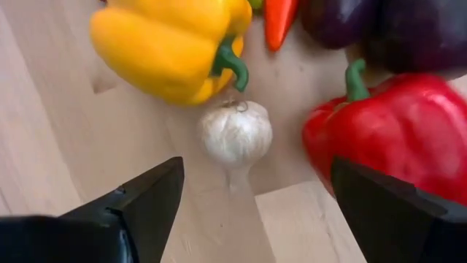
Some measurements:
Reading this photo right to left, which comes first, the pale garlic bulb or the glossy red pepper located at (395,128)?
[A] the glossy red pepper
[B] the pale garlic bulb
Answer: A
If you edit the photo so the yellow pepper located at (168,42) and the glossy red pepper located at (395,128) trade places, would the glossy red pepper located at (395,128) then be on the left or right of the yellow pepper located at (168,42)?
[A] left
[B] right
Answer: A
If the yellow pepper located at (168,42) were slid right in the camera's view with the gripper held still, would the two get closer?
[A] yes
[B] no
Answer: A
